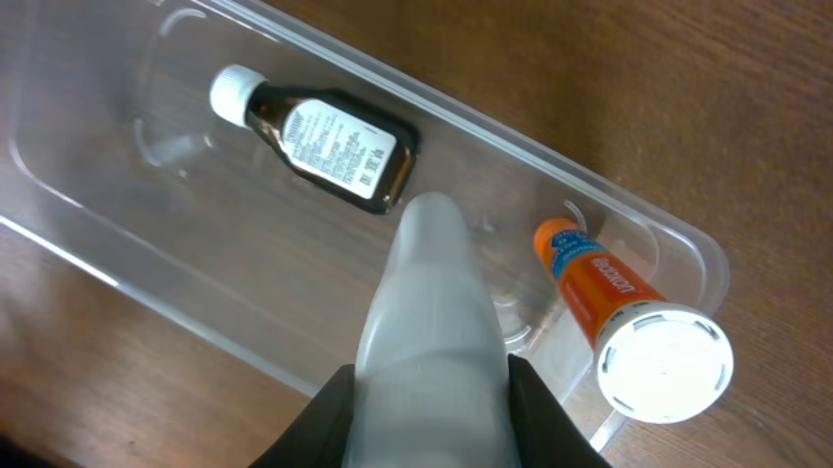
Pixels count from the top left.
Operator: Tap the orange tube on its side nearest the white cap at (238, 79). Does it scoot left or right as the camera sees it? Return JSON.
Robot: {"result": "right"}
Operator: Dragging the mouse pointer from the bottle at (345, 144) to the orange tube in this image, which way would it move, left or right? Return JSON.
Robot: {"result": "right"}
Operator: Relative to the orange tube, does the bottle at (345, 144) belong to the foreground or the background of the shot? Return JSON.
Robot: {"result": "the background"}
